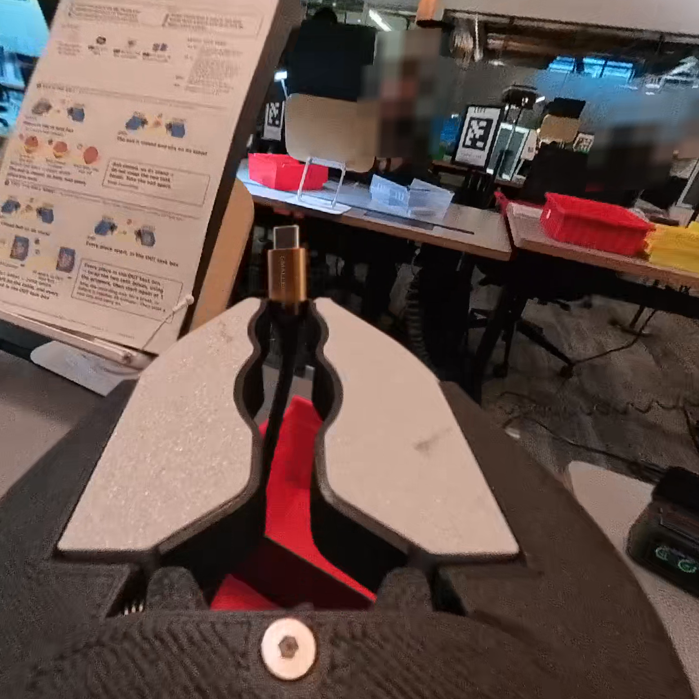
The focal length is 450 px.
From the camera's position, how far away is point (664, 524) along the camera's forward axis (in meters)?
0.480

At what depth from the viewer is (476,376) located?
2104 millimetres

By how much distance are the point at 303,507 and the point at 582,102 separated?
18.135 feet

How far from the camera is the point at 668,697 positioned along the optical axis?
5.7 cm

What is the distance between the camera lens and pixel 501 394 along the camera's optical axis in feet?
7.122

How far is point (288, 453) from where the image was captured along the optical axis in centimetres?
48.1

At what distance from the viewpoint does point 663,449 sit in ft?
6.856

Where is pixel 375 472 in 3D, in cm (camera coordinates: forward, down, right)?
(7.7, 2.0, 0.3)

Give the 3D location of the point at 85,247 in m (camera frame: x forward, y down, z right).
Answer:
(0.472, -0.116, -0.302)

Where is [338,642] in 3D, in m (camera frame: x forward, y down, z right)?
(0.052, 0.033, -0.002)

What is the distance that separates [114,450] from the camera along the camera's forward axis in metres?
0.074

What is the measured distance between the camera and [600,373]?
2612 millimetres

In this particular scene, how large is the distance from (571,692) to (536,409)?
2.218 m

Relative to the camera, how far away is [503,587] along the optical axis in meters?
0.065
